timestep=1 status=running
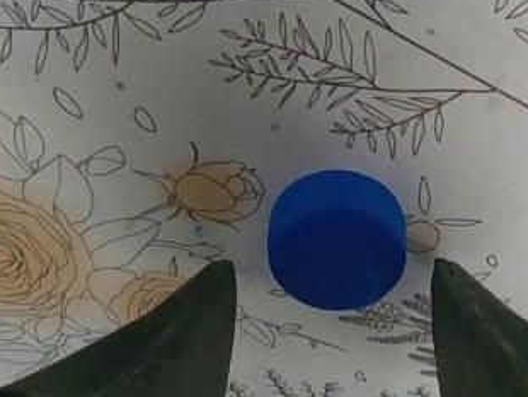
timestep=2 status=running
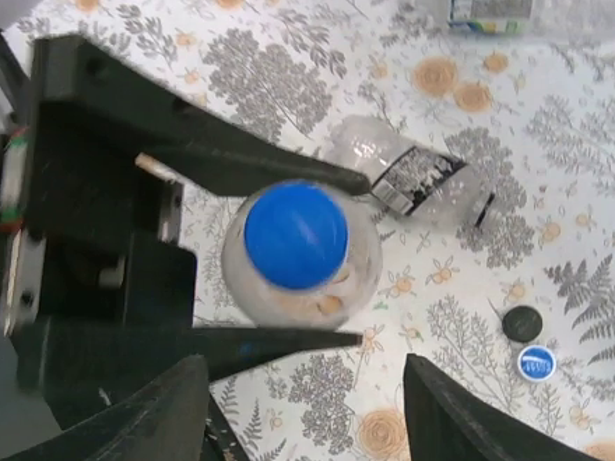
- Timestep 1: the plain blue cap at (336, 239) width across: 2.8 centimeters
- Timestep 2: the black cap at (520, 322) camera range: 44.0 centimeters
